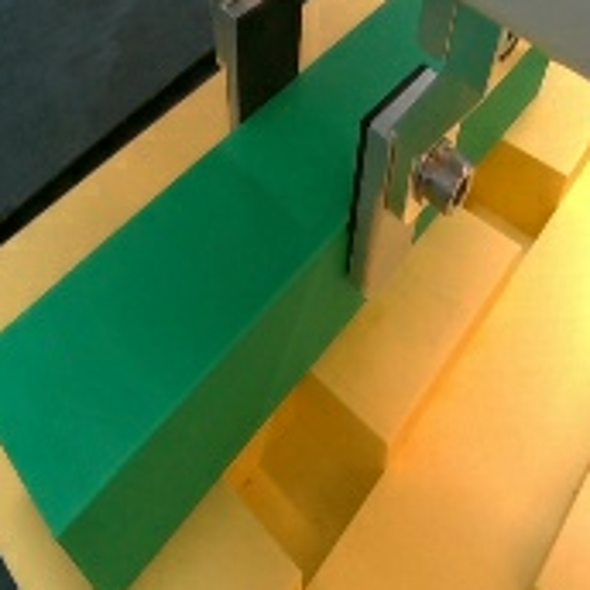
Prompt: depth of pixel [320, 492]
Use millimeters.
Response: 158 mm

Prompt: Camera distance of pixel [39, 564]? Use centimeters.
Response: 12.5 cm

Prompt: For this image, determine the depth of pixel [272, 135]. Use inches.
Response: 5.4 in

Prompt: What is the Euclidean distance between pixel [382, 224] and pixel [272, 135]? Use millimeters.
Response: 37 mm

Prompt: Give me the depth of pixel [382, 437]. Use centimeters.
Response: 13.9 cm

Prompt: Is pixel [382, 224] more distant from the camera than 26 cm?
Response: Nope

